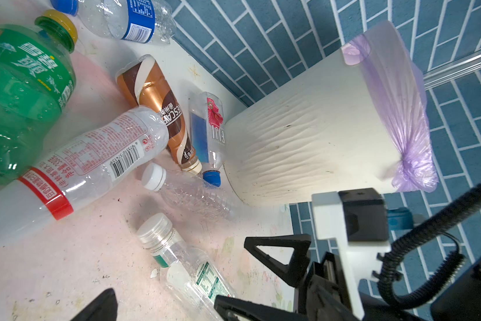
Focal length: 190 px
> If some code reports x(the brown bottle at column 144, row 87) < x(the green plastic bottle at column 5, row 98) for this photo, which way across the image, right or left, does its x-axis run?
left
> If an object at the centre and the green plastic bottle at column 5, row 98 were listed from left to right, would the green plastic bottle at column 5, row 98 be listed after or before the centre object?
before
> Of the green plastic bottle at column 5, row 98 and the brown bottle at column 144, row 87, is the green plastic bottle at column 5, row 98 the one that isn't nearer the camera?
no
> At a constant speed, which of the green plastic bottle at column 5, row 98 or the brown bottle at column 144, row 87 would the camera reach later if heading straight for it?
the brown bottle
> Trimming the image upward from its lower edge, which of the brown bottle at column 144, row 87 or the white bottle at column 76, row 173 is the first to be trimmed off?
the white bottle
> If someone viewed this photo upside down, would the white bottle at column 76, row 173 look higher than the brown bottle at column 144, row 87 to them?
yes
